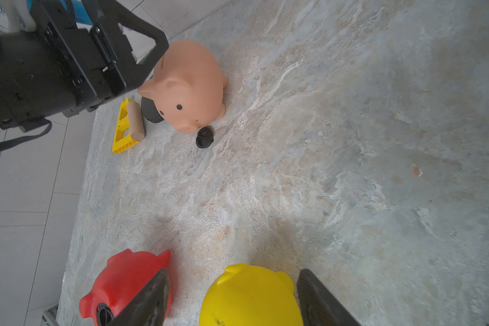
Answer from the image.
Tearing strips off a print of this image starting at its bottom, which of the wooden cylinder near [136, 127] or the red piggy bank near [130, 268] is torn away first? The red piggy bank.
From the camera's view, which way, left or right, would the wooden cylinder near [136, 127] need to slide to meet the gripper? Right.
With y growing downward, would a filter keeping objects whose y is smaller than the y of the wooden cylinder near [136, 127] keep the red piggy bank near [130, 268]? No.
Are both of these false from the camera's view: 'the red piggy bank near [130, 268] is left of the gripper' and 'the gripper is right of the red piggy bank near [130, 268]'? No.
